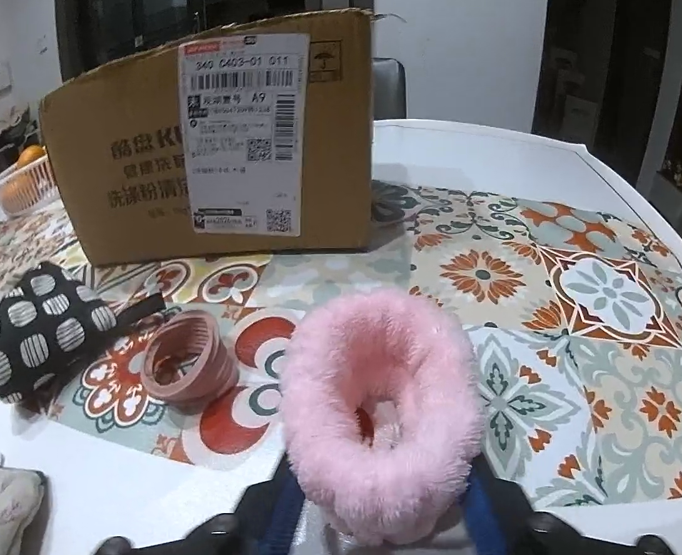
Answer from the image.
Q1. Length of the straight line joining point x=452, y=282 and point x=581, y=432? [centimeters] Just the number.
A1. 11.5

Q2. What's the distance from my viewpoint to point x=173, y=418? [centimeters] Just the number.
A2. 15.4

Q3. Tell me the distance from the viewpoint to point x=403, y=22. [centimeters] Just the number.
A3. 112.6

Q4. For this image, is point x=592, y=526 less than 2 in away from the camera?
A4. no

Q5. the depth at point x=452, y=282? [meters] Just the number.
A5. 0.222

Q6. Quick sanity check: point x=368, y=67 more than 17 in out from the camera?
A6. no

